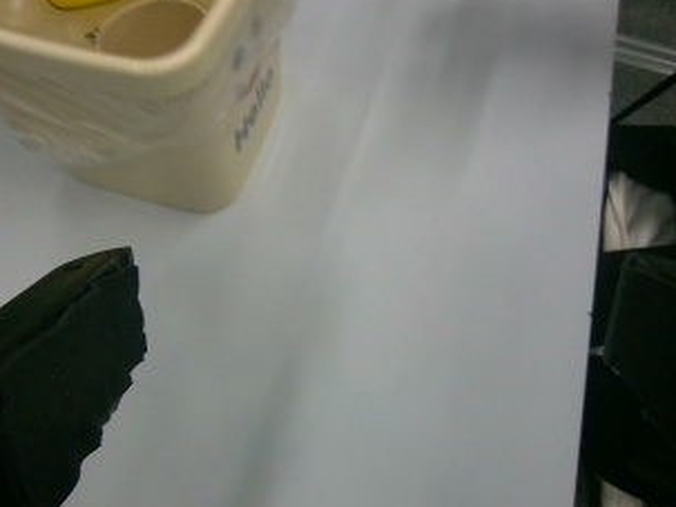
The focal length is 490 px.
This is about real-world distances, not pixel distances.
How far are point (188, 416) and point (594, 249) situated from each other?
0.301m

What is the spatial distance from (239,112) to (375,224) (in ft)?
0.403

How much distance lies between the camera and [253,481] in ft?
0.928

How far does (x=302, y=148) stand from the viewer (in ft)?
1.241

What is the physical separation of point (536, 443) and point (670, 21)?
61.46 inches

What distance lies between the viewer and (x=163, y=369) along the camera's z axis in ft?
1.006

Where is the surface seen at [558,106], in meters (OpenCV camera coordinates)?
(0.182, -0.122, 0.401)

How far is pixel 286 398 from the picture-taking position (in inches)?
11.90

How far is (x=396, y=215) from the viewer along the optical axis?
1.171 feet

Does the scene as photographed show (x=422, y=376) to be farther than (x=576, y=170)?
No

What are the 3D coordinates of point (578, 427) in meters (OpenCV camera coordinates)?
(0.150, 0.108, 0.303)

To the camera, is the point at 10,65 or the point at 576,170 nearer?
the point at 10,65

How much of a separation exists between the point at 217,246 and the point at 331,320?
0.097 metres

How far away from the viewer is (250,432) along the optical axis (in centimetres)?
29.4

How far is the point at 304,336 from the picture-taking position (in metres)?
0.319

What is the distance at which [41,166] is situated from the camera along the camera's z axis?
36.5 cm

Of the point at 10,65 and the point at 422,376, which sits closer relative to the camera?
the point at 10,65

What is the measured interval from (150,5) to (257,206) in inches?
5.97

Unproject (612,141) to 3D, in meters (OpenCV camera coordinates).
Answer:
(0.239, -0.097, 0.424)

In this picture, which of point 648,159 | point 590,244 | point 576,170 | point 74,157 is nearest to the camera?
point 74,157

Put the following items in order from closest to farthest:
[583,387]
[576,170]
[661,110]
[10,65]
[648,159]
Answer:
[10,65] < [583,387] < [576,170] < [648,159] < [661,110]

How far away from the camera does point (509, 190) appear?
368 millimetres

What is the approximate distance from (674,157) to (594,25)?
0.475 feet
